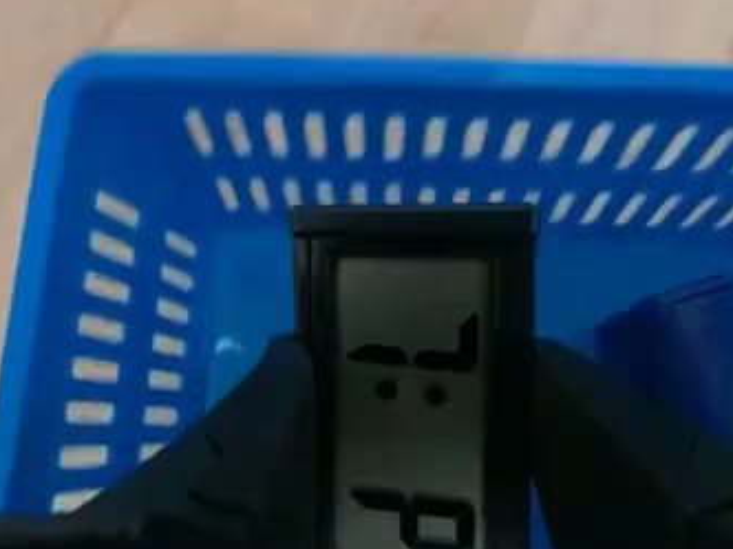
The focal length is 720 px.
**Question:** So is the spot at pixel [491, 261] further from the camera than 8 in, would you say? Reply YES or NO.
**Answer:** NO

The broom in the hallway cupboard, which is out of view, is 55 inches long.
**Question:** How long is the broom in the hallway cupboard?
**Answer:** The broom is 55 inches long.

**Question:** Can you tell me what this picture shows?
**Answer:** A black-framed digital display is held between two dark gripper fingers over a blue plastic basket with slotted sides.

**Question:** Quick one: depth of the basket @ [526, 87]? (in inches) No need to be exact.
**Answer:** 4

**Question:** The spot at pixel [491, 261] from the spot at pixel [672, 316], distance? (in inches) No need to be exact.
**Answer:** 3

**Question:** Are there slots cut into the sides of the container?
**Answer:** Yes, its sides have rows of slots.

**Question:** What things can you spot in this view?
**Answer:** Blue basket, black digital display, dark gripper fingers, dark blue object, pale wood-look surface

